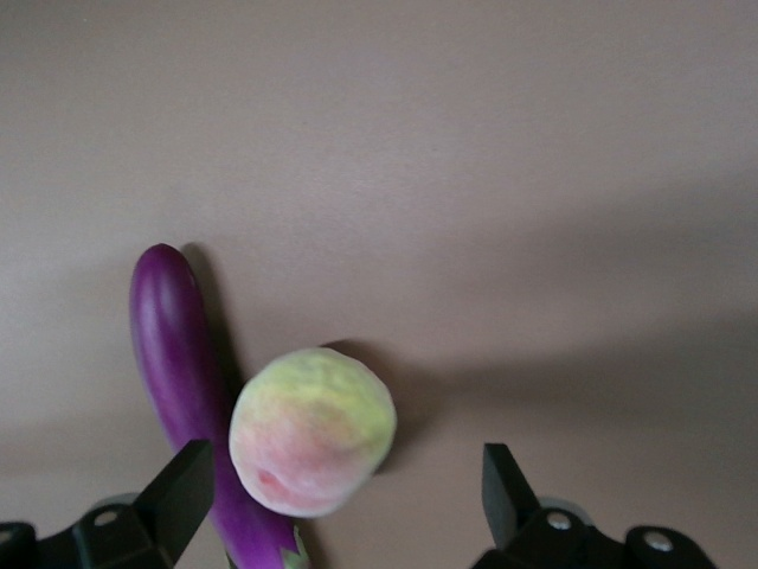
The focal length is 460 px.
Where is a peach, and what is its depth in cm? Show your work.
Position in the image: (314, 420)
Endpoints: (248, 491), (368, 370)
Size in the image = sqrt((368 - 248)^2 + (491 - 370)^2) = 170 px
Physical size: about 7.6 cm
Depth = focal length * physical size / size in the image = 460 * 7.6 / 170 = 20.6 cm
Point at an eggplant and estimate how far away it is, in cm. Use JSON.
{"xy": [180, 370], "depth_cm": 22.8}
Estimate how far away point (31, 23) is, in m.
0.272
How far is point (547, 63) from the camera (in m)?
0.198
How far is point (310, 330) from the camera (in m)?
0.251
